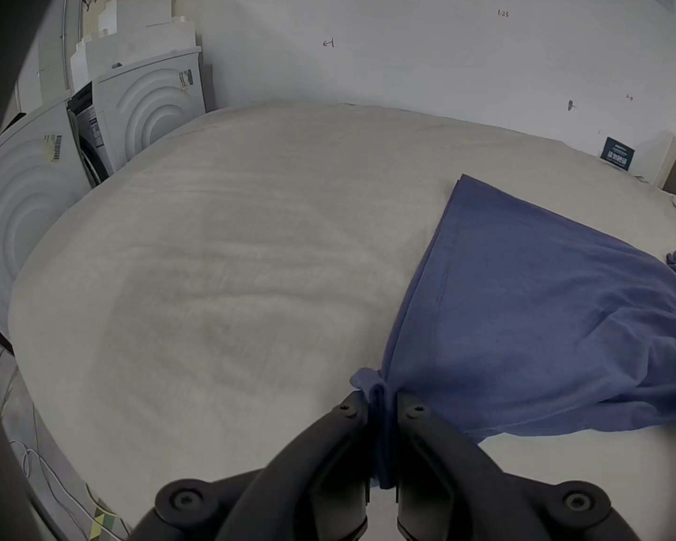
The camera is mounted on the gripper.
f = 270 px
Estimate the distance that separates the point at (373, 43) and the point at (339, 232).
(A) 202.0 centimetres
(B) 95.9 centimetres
B
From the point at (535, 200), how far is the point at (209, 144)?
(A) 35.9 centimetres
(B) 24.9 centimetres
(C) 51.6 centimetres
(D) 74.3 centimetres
D
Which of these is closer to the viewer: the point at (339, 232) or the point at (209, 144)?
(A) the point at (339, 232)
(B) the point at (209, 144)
A
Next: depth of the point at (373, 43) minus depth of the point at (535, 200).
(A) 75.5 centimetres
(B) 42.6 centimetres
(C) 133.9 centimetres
B
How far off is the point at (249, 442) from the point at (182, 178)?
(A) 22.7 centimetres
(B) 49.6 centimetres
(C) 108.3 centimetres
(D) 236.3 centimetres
B
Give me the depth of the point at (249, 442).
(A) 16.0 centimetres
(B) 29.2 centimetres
A
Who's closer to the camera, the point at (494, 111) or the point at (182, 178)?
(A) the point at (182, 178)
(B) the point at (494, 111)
A
